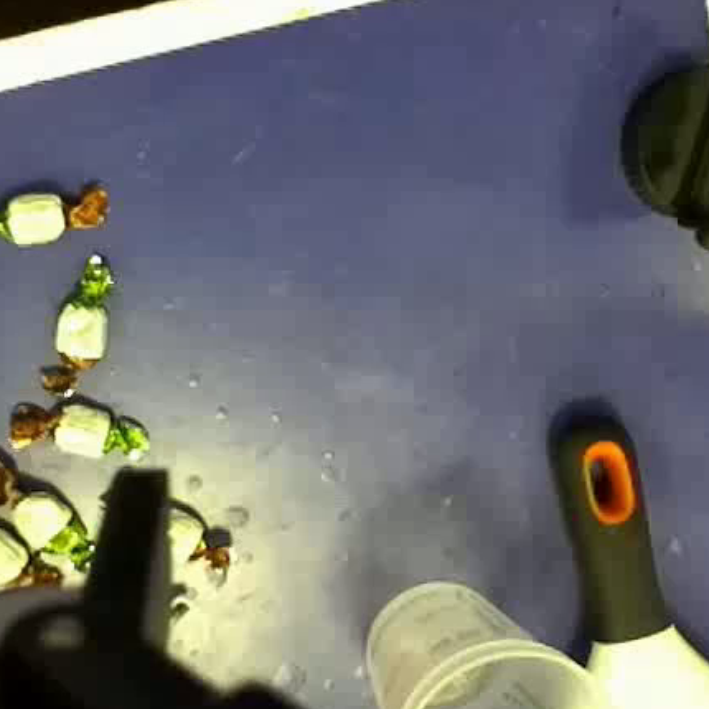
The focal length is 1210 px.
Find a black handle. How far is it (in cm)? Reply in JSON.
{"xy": [615, 558], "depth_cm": 56.0}
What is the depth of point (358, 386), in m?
0.55
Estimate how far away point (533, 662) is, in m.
0.50
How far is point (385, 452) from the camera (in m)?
0.55
